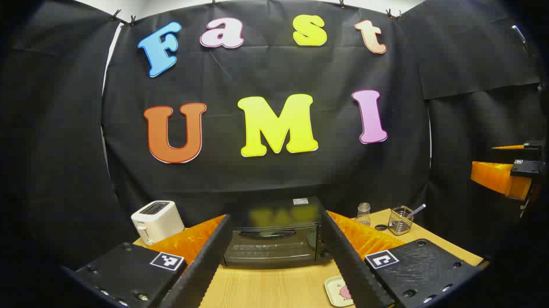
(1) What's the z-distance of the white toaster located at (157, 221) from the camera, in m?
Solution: 0.500 m.
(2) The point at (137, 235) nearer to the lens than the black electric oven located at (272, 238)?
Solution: No.
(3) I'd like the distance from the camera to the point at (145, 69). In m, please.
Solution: 0.648 m.
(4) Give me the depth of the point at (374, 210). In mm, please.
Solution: 816 mm.
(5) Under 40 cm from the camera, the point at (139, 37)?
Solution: No.
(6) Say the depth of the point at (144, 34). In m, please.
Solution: 0.611 m.
